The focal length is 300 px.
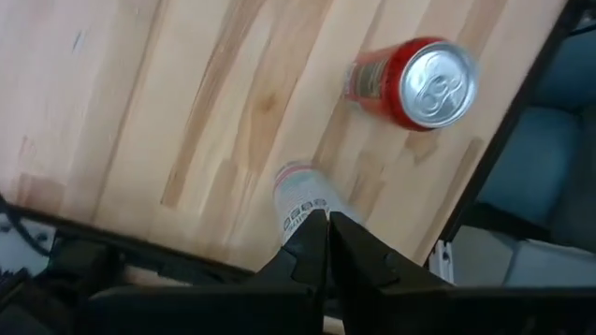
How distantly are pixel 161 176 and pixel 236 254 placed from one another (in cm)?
11.7

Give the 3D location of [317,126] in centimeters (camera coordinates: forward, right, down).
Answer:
(31.6, 2.0, -4.2)

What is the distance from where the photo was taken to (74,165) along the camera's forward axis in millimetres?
292

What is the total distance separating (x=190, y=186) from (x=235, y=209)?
5.2 centimetres

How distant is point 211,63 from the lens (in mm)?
286

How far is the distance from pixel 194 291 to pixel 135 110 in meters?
0.30

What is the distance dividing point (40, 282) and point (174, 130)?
0.530 feet

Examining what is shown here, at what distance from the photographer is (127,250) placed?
301 millimetres

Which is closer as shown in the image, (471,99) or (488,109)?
(471,99)

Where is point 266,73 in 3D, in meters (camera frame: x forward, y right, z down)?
(0.295, -0.031, -0.091)

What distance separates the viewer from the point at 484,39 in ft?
1.04

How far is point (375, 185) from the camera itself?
343 millimetres

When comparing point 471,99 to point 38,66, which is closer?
point 471,99

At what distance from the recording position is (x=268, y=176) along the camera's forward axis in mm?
322

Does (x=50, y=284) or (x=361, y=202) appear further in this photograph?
(x=361, y=202)

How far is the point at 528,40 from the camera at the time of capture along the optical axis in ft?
1.06

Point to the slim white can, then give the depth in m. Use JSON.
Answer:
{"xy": [299, 195], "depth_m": 0.218}

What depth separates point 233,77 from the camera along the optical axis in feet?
0.96
